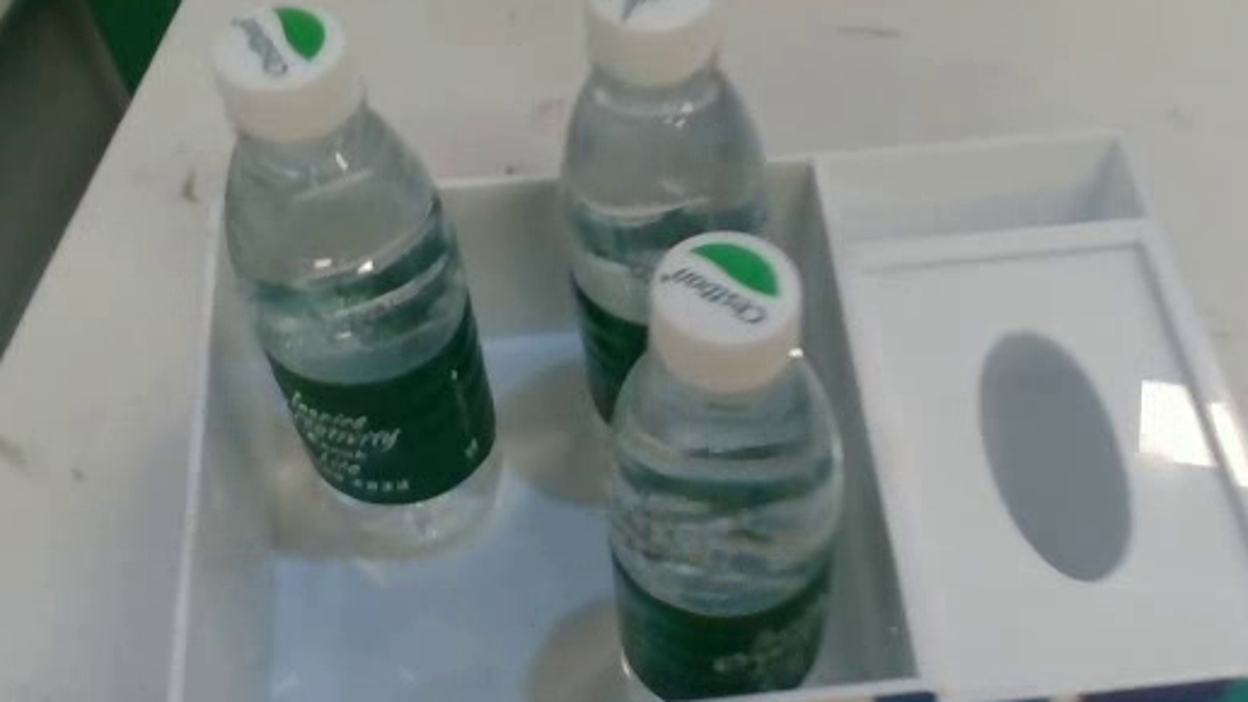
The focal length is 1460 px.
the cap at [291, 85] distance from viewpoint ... 33.5 cm
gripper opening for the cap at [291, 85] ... 2.9 cm
